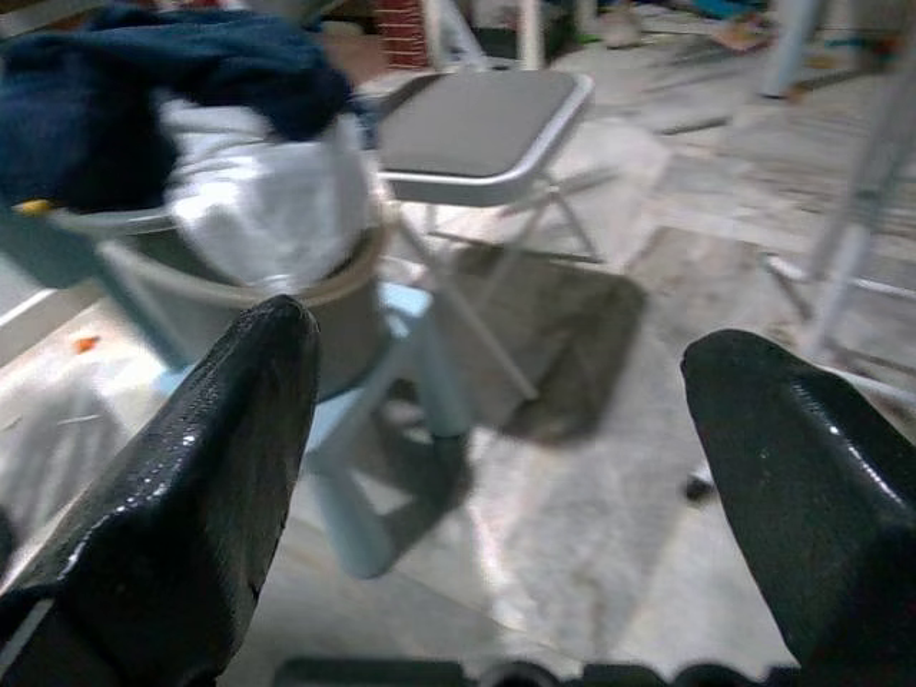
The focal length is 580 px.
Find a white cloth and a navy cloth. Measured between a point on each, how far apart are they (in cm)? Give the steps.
White cloth: pixel (268, 208), depth ≈ 47.0 cm
Navy cloth: pixel (83, 146), depth ≈ 43.9 cm
Offset across the image ≈ 13.7 cm
Depth offset = 47.0 − 43.9 = 3.1 cm
Straight-line distance = √(offset across the image² + depth offset²) = √(13.7² + 3.1²) = 14.0 cm
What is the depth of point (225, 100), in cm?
47.9
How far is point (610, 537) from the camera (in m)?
0.84
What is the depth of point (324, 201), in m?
0.50
